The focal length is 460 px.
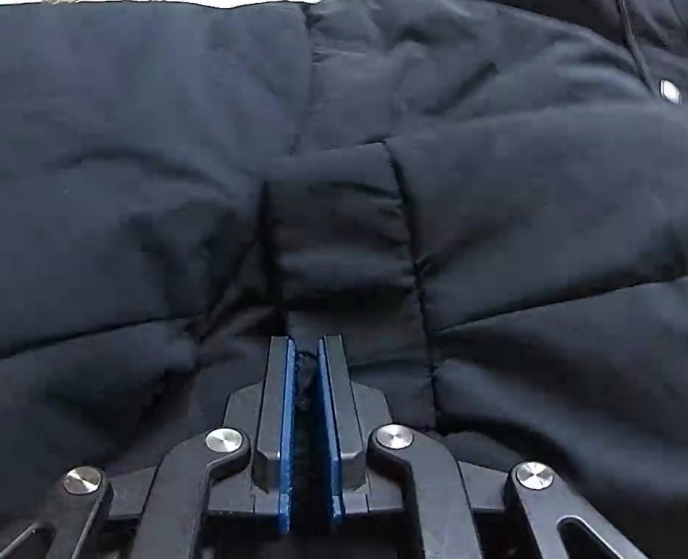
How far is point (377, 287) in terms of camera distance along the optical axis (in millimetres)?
119

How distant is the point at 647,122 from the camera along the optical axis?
0.126 meters

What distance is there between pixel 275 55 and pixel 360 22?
0.192 feet

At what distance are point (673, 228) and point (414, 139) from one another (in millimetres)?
84

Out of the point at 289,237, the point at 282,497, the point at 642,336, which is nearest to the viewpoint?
the point at 282,497

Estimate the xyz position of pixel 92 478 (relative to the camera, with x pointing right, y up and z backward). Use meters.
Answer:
(-0.042, -0.036, -0.065)

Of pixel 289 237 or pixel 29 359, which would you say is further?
pixel 289 237

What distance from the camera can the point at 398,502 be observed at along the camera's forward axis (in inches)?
2.77

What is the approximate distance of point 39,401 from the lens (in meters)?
0.087

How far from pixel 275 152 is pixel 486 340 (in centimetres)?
9.8

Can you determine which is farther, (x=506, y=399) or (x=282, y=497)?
(x=506, y=399)

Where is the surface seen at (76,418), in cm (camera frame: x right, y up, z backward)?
(-6.3, -3.5, -9.4)

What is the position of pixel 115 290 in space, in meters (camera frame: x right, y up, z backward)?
(-0.058, -0.004, -0.107)

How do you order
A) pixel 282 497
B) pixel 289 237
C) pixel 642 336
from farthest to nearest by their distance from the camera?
pixel 289 237 → pixel 642 336 → pixel 282 497

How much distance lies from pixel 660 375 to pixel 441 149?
8.8cm

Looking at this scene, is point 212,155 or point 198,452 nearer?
point 198,452

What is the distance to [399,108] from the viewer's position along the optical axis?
18.0cm

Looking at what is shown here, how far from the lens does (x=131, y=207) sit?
0.116 meters

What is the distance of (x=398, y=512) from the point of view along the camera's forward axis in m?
0.069

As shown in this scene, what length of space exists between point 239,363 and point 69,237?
0.190 feet

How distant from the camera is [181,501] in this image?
2.47 inches

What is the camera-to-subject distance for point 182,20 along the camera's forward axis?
0.182 metres

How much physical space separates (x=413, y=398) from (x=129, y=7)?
205 mm
